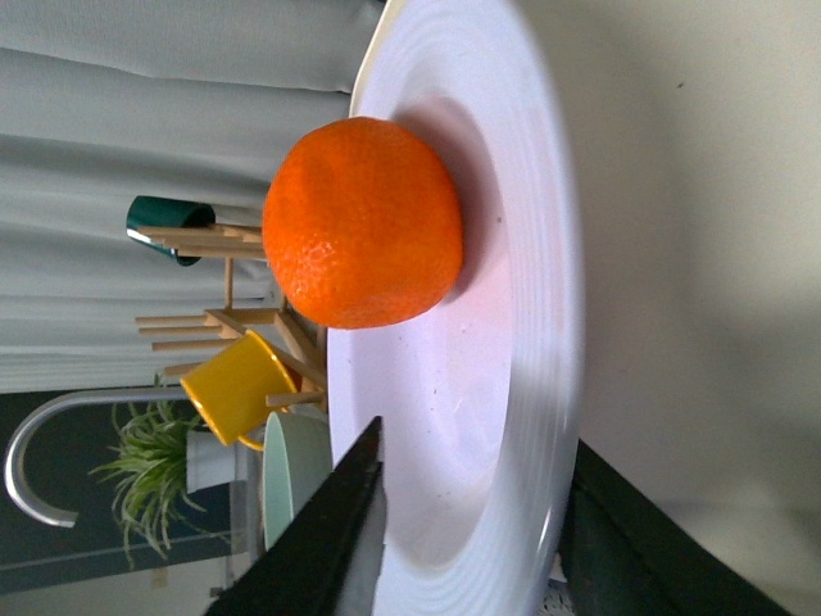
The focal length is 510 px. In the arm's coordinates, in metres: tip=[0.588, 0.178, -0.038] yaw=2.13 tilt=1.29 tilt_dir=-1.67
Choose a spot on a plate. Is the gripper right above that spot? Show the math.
Plate: at (471, 381)
Going straight down, the gripper lands at: (641, 423)
Offset right in the image ≈ -0.077 m
Offset up in the image ≈ 0.007 m
Image right, in the arm's axes = (cos(yaw), sin(yaw)) = (cos(2.13), sin(2.13)) = (-0.531, 0.848)
Image up, in the arm's axes = (-sin(yaw), cos(yaw)) = (-0.848, -0.531)
Move = offset right · image right + offset up · image up = -0.077 · (-0.531, 0.848) + 0.007 · (-0.848, -0.531) = (0.035, -0.069) m
New position = tip + move = (0.588, 0.178) + (0.035, -0.069) = (0.623, 0.109) m
Distance to move = √(0.035² + (-0.069)²) = 0.077 m
Lined up (within 0.02 m)? 0.077 ≥ 0.02, so no
